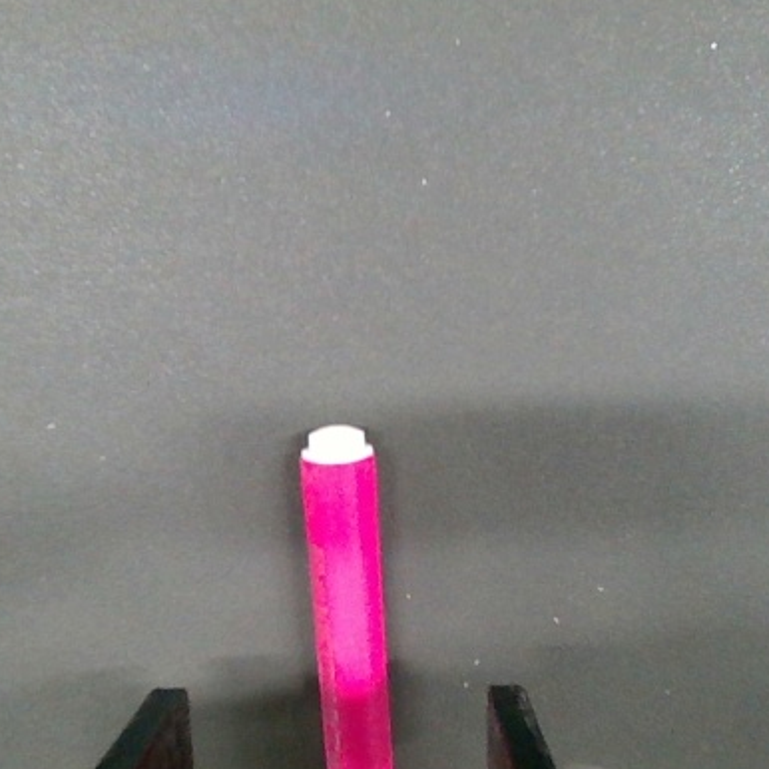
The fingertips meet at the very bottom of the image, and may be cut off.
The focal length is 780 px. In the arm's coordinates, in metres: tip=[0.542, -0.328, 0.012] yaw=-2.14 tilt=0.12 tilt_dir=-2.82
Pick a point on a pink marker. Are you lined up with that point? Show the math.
Pink marker: at (349, 636)
Where the gripper would land: (339, 739)
Gap right in the image ≈ 0.003 m
Gap up in the image ≈ 0.025 m
Image right, in the arm's axes = (cos(yaw), sin(yaw)) = (cos(-2.14), sin(-2.14)) = (-0.539, -0.842)
Image up, in the arm's axes = (-sin(yaw), cos(yaw)) = (0.842, -0.539)
Move = gap right × image right + gap up × image up = 0.003 × (-0.539, -0.842) + 0.025 × (0.842, -0.539) = (0.019, -0.016) m
Goal = tip + move = (0.542, -0.328) + (0.019, -0.016) = (0.561, -0.344) m
Length of the move = √(0.019² + (-0.016)²) = 0.025 m
Lined up (within 0.02 m)? 0.025 ≥ 0.02, so no
